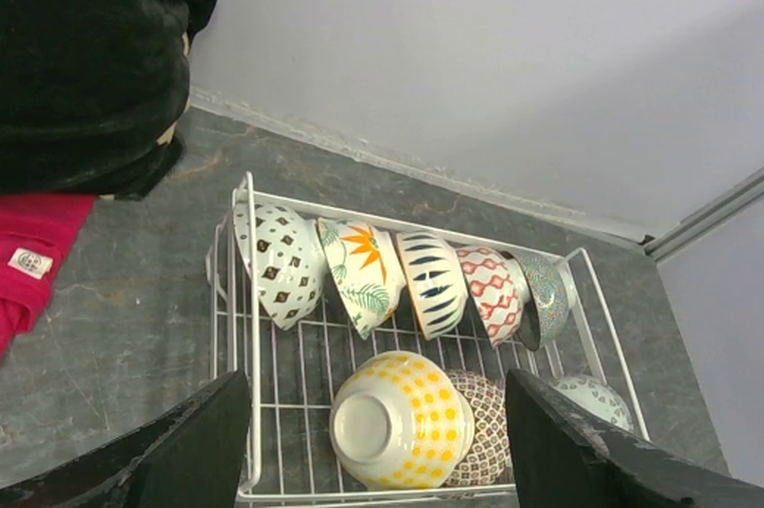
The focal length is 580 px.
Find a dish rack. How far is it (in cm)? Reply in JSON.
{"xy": [297, 367], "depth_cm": 56.5}
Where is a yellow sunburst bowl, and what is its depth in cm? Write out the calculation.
Position in the image: (401, 426)
Edges: (351, 377), (448, 474)
Size in pixels = √((448 - 351)² + (474 - 377)²) = 137 px
Physical size ≈ 10.8 cm
Distance = focal length · physical size / size in pixels = 580 · 10.8 / 137 = 45.7 cm
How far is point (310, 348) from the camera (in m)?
0.583
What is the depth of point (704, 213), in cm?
95.5
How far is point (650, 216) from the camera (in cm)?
96.4
